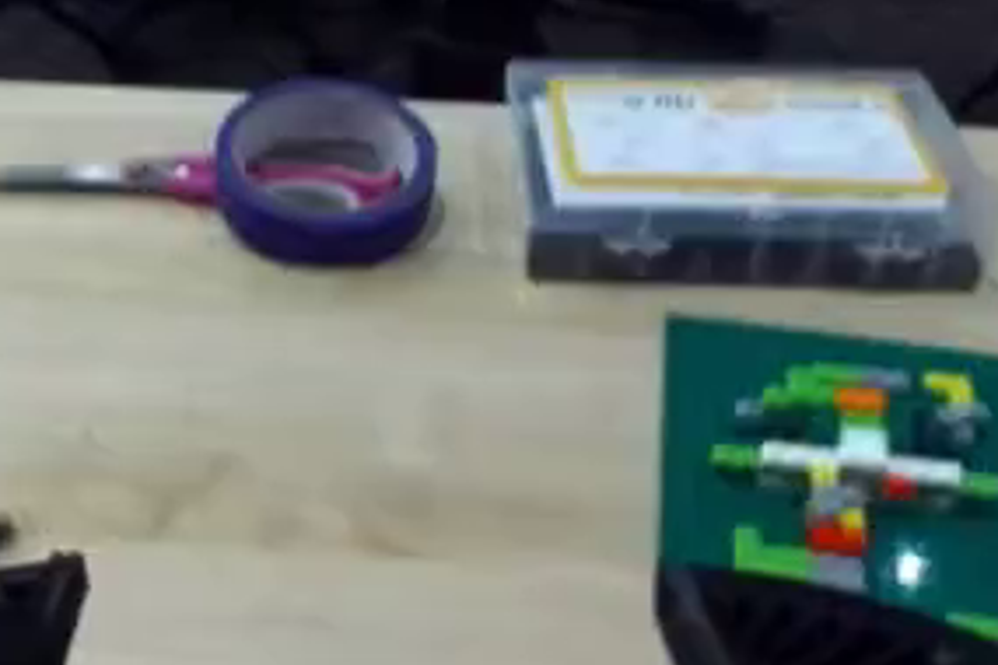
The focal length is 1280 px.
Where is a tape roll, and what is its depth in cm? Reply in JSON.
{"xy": [299, 222], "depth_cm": 52.3}
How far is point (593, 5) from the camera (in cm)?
251.7
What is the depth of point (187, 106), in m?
0.640
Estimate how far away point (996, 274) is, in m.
0.544
